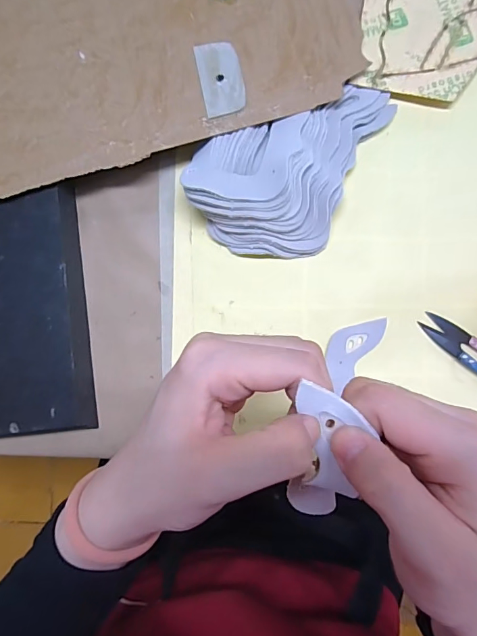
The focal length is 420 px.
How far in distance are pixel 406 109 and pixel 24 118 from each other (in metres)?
0.268

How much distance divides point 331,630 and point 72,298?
1.014ft

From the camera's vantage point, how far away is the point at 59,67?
296 mm

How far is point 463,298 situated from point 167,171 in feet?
0.760

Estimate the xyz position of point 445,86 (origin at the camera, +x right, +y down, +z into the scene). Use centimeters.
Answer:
(14.5, -16.3, 29.8)

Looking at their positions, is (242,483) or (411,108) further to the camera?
(411,108)

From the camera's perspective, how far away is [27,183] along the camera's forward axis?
0.294 m

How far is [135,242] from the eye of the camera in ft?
1.032

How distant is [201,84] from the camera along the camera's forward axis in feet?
0.960

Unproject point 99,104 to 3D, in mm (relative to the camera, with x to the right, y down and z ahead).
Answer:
(-96, -149, 295)

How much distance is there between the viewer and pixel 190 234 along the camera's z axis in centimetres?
31.3

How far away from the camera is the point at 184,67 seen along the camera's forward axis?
295mm

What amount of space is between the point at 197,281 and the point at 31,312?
11.7 centimetres

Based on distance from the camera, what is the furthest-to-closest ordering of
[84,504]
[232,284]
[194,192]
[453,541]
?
[232,284]
[194,192]
[84,504]
[453,541]

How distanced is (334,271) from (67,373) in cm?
19.8

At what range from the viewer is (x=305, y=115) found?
29.3 centimetres

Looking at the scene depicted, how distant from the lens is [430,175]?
0.991ft

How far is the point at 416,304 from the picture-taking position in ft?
0.982

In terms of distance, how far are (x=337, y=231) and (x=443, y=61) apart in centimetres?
14.1

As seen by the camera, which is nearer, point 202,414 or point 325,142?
point 202,414

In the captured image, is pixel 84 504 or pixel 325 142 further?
pixel 325 142

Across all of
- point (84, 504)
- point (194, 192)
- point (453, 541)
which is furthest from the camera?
point (194, 192)

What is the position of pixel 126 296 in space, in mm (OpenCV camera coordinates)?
(-83, -16, 315)
